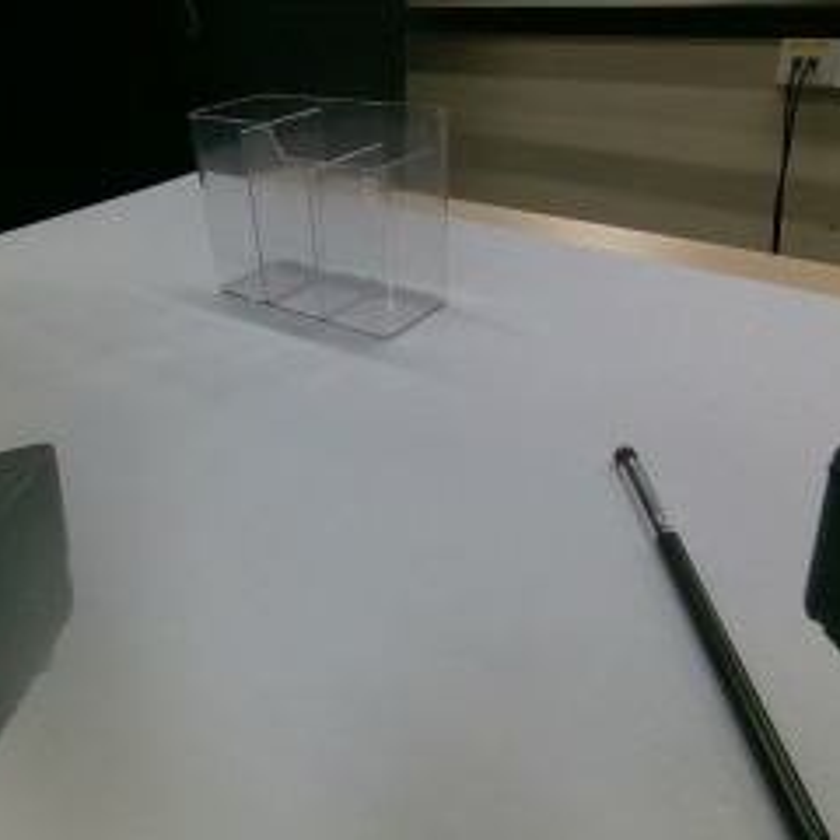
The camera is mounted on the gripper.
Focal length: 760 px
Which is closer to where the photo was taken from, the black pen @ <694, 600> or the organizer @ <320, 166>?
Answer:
black pen
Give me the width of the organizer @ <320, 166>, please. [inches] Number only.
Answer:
5.1
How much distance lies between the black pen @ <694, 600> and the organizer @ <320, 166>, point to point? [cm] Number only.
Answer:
24.4
